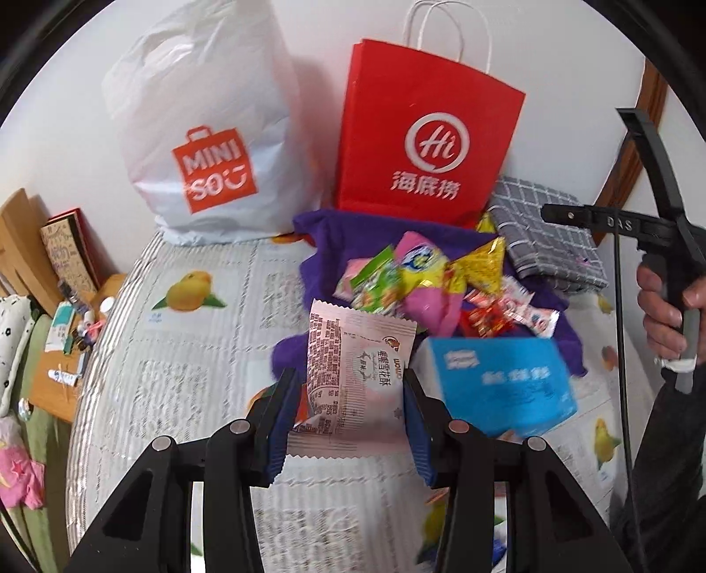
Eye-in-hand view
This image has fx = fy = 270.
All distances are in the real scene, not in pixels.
> how far is it the spot at [157, 362] to the spot at [575, 375]
approx 494 mm
> What's the depth to the spot at [575, 375]?
Its depth is about 260 mm.
> What depth does the camera see the spot at [127, 251] at?
Maybe 463 mm.
> Please determine how far apart the spot at [127, 251] and the spot at [541, 166] are.
Estimated: 930 mm.
